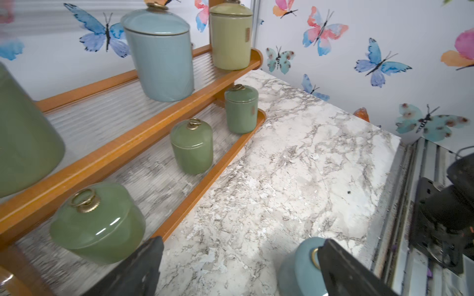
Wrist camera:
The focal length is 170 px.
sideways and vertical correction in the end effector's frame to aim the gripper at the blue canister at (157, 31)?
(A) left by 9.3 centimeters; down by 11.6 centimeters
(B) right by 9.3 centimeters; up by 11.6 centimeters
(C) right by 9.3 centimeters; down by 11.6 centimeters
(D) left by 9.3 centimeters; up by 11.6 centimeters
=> D
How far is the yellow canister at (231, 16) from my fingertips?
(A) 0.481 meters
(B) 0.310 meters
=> B
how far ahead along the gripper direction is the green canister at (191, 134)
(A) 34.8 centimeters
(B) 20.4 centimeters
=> B
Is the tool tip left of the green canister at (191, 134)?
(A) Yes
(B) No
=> B
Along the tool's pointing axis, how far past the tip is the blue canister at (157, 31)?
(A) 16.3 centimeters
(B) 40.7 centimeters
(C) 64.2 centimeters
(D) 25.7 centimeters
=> A
